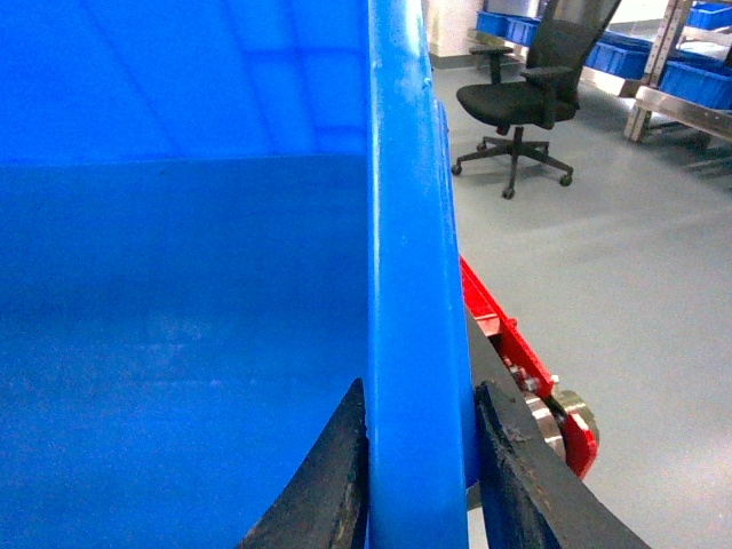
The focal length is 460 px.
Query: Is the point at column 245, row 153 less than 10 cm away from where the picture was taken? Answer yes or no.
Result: No.
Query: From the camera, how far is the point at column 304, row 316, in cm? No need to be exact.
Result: 26 cm.
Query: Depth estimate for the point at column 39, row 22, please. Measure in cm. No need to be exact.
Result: 21 cm.
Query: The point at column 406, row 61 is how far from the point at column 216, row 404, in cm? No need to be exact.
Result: 19 cm.
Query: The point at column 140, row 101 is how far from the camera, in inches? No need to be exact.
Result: 10 in.
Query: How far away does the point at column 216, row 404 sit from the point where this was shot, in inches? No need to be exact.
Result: 9 in.
